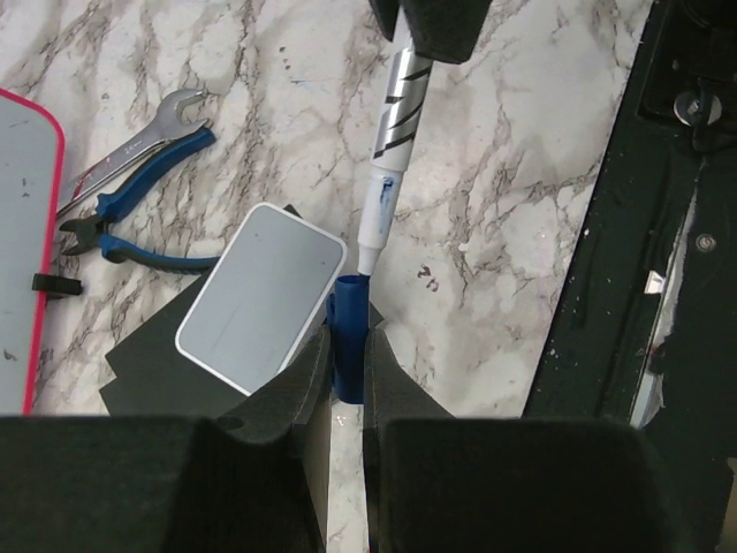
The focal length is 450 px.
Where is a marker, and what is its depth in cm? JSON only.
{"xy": [403, 103], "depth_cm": 10.3}
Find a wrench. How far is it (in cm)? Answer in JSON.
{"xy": [167, 127], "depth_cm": 37.5}
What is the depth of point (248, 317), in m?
0.261
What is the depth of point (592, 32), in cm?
34.5
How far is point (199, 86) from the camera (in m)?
0.388
